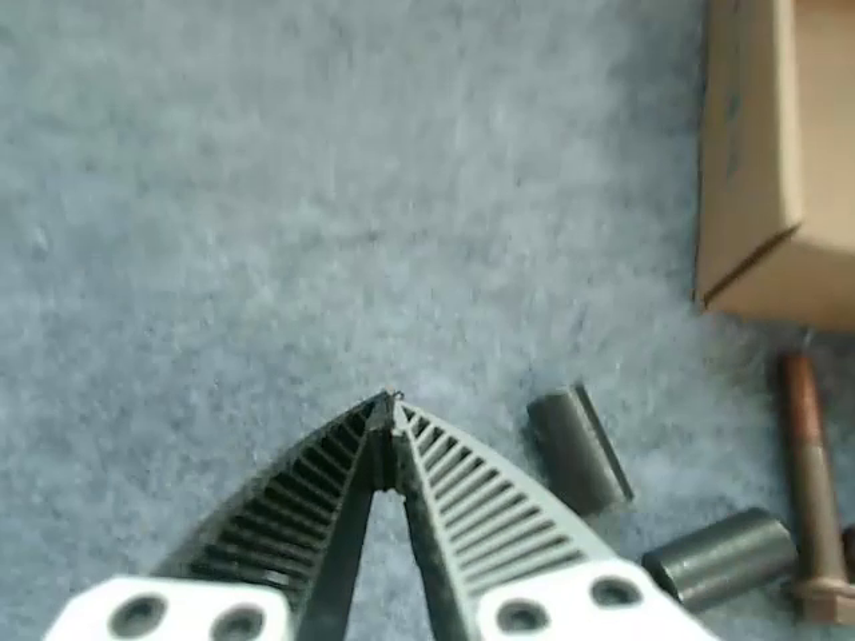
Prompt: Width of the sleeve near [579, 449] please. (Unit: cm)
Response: Maybe 1.8 cm.

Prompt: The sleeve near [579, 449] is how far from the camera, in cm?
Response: Roughly 16.0 cm from the viewpoint.

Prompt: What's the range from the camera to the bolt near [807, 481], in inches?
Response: Roughly 6.4 in from the viewpoint.

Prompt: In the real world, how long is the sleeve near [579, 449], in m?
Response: Estimated 0.033 m.

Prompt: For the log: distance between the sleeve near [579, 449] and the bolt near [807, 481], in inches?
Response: 2.5 in

